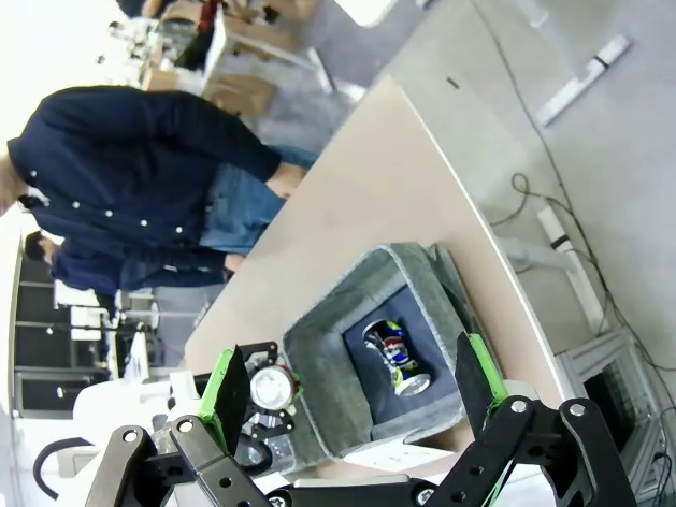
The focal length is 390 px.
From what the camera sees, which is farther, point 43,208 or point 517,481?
point 43,208

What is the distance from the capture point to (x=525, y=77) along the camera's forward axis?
126.6 centimetres

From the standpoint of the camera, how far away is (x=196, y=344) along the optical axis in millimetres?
1265

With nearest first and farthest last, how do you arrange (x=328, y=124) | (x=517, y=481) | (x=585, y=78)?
(x=517, y=481) → (x=585, y=78) → (x=328, y=124)

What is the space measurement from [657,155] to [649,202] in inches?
5.91

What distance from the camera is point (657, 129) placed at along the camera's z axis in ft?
2.831

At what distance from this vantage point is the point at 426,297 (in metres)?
0.414

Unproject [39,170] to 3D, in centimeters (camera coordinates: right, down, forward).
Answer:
(-68.2, -19.3, 69.8)

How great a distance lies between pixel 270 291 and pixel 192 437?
2.598 feet

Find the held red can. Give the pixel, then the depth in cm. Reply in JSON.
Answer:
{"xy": [269, 389], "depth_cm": 45.3}

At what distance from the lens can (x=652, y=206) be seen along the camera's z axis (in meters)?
0.882

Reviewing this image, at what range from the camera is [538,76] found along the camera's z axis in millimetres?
1219

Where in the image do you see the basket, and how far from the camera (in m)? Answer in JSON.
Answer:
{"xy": [417, 277], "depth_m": 0.423}

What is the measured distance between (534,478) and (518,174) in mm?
1074

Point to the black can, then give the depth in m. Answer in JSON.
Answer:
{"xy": [394, 358], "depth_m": 0.511}

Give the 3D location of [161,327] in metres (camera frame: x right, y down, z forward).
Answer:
(-2.159, 0.896, 4.425)

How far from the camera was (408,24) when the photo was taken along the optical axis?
1782mm

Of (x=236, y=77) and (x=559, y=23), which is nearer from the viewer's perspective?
(x=559, y=23)

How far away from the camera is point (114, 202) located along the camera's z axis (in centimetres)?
81.0

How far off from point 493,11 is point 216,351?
5.631 feet
